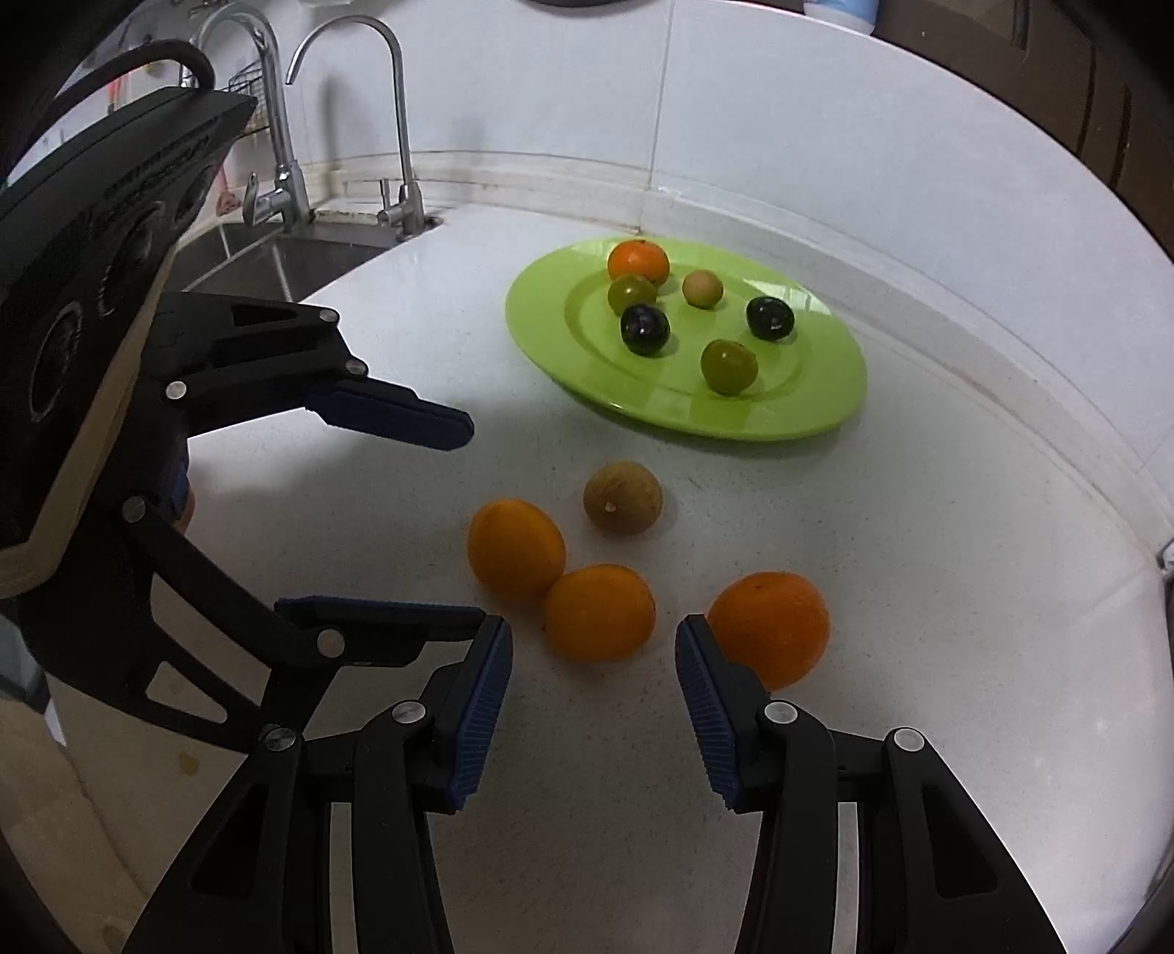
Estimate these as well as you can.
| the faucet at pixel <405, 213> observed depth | 35.8 cm. |
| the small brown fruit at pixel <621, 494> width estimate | 2.9 cm. |
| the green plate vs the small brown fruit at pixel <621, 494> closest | The small brown fruit. |
